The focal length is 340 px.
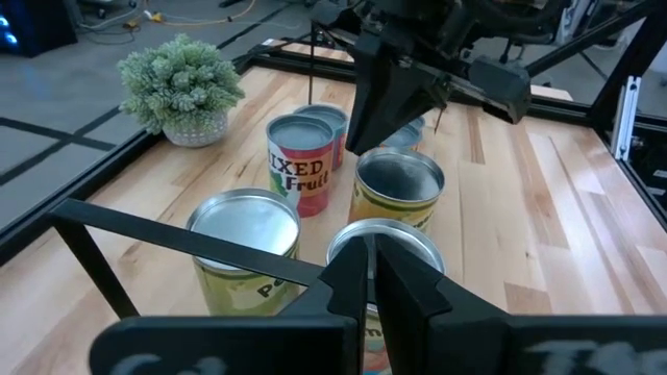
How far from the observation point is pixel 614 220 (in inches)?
18.14

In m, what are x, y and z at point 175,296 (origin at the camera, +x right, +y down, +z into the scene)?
(-0.154, 0.100, 0.320)

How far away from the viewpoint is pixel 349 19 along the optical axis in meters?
0.28

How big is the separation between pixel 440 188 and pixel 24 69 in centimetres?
363.6

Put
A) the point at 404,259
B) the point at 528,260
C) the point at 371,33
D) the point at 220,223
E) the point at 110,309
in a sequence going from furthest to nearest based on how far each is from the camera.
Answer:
the point at 528,260, the point at 110,309, the point at 371,33, the point at 220,223, the point at 404,259

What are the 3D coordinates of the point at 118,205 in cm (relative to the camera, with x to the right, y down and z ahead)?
(-26.2, 1.8, 40.2)

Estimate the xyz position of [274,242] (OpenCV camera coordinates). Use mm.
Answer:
(-37, 31, 203)

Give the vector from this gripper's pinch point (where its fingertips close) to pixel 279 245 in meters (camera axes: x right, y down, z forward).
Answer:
(-0.044, 0.013, 0.092)

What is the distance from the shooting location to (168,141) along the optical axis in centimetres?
51.1

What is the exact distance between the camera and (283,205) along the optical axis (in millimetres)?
225

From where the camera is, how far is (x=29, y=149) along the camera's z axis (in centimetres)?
188.4

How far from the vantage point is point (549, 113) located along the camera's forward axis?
682 millimetres

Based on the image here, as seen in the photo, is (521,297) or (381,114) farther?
(521,297)

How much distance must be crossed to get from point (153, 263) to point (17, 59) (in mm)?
3645

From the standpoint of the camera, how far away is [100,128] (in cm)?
210.6

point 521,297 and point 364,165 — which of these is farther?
point 521,297

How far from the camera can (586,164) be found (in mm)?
567

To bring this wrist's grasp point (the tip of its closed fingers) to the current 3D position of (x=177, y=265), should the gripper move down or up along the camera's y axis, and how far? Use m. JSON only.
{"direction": "down", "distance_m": 0.057}

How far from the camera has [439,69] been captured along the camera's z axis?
235 mm

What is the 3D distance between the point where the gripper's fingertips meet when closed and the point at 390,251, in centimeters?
2.0

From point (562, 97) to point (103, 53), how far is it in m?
3.59

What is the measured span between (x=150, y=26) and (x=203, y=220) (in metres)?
4.37

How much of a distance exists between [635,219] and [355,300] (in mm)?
578

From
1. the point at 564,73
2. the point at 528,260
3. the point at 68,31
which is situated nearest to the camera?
the point at 528,260

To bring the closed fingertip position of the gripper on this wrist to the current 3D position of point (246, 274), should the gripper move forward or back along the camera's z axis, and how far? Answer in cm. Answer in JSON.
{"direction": "forward", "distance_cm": 7.5}
